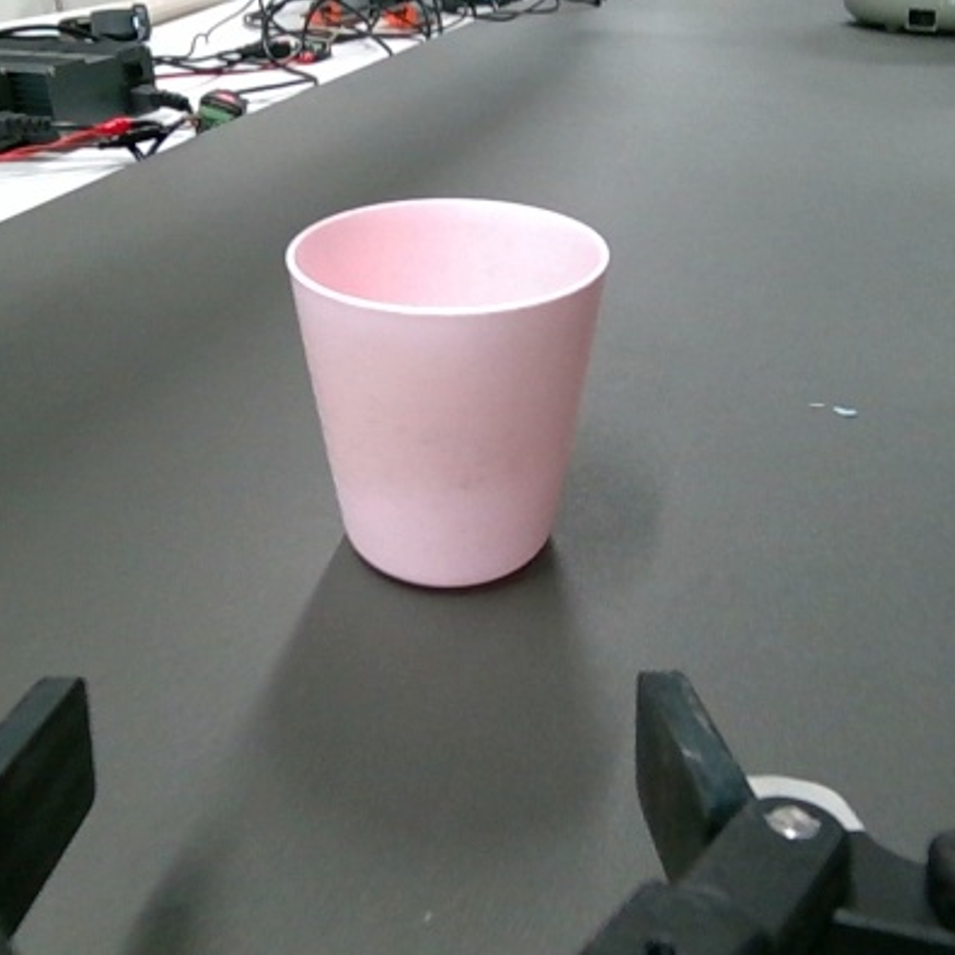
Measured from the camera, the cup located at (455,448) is 210 mm away.
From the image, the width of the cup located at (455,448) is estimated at 64 mm.
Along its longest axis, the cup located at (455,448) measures 100 mm.
